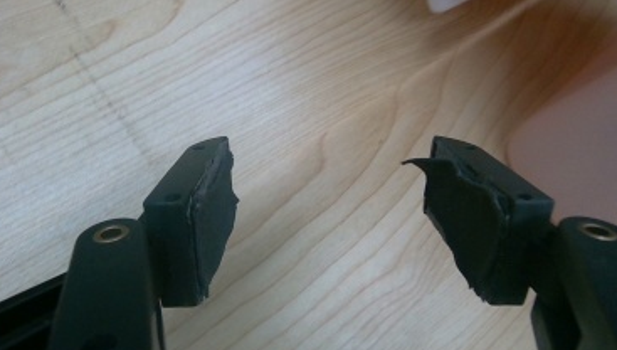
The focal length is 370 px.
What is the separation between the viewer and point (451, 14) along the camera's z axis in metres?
0.224

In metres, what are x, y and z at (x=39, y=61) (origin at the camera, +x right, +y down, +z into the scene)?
(-0.112, -0.047, 0.149)

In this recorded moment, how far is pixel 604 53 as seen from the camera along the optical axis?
25.0 centimetres

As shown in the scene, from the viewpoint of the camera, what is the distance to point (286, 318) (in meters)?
0.144

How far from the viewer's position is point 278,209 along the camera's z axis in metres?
0.157

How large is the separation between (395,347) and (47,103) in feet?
0.569

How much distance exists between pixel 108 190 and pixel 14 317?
83 millimetres

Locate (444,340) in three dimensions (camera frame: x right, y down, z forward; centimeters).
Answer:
(5.9, 7.2, 15.8)

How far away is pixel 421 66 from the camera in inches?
8.03

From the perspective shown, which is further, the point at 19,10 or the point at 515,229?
the point at 19,10

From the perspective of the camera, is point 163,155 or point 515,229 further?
point 163,155

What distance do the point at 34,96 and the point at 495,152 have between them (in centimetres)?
22.0

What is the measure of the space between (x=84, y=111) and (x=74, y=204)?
39 millimetres

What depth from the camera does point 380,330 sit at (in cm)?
15.2

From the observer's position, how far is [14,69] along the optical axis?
5.70 inches

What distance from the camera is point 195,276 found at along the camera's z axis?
79 millimetres

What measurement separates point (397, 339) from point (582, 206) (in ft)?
0.358

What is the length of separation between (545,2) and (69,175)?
0.306 meters

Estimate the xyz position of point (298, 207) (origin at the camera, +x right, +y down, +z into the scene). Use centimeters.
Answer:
(-0.4, 1.4, 16.0)

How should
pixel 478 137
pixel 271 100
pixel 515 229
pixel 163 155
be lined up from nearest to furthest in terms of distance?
pixel 515 229
pixel 163 155
pixel 271 100
pixel 478 137

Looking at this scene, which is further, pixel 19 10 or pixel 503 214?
pixel 19 10

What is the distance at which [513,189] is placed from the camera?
0.080 m

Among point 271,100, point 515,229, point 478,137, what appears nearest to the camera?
point 515,229
